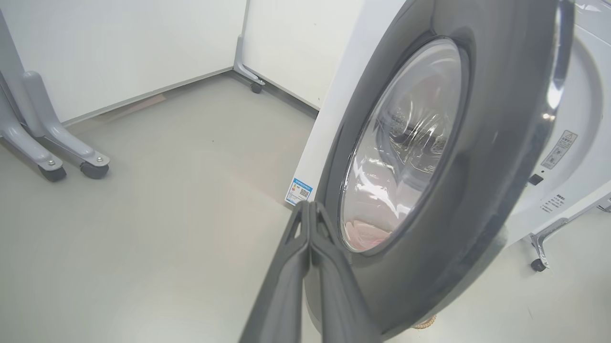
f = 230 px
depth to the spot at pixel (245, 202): 70.6 centimeters
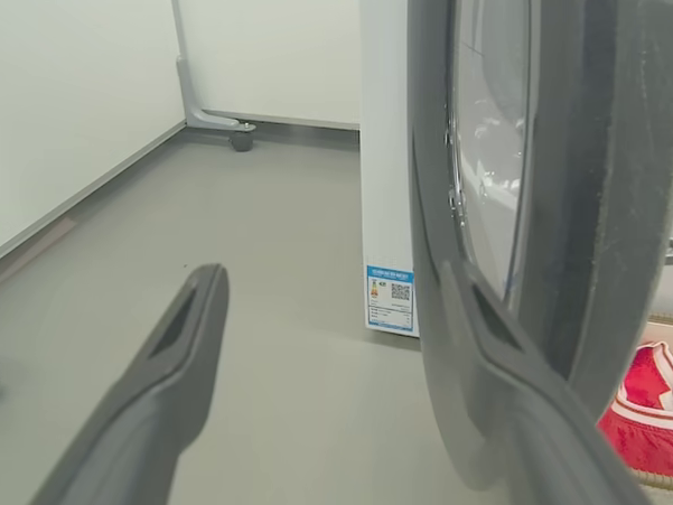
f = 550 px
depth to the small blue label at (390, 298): 75.6 centimeters
